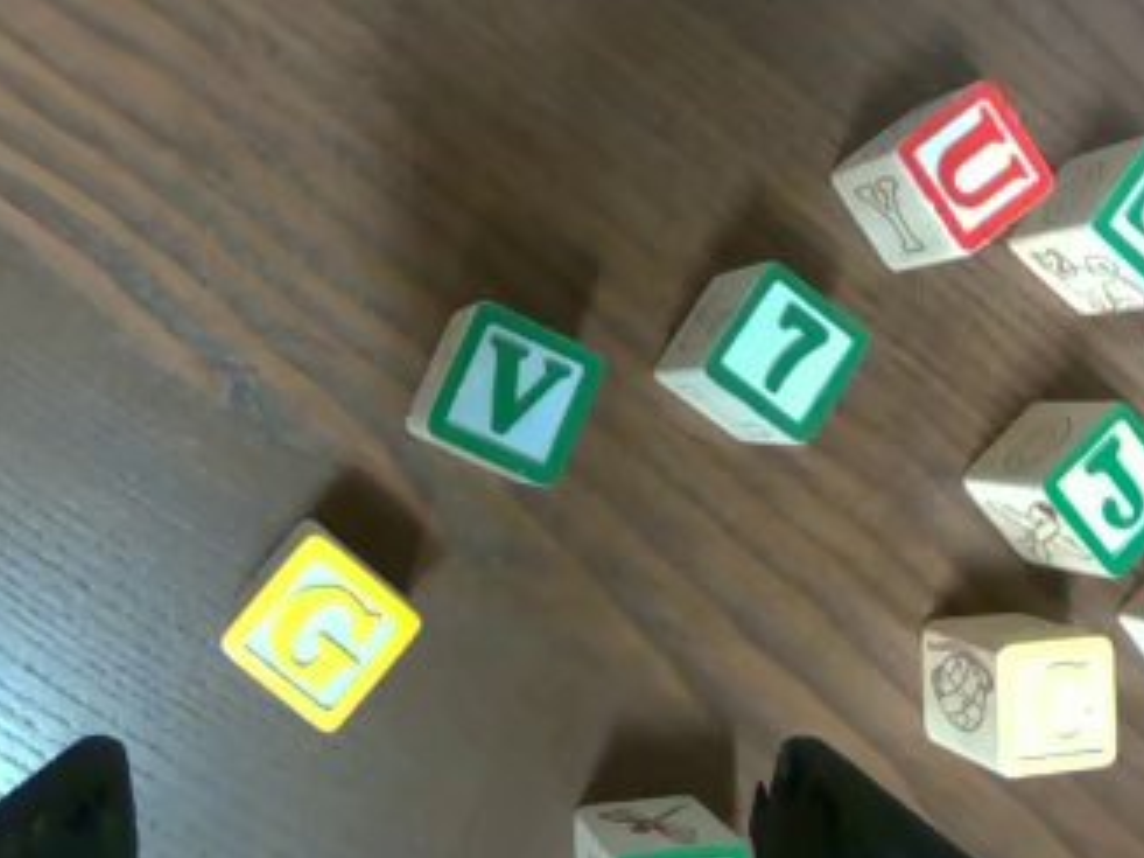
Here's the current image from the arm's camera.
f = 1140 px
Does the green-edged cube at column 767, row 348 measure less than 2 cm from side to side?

no

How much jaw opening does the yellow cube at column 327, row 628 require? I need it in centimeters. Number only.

3.0

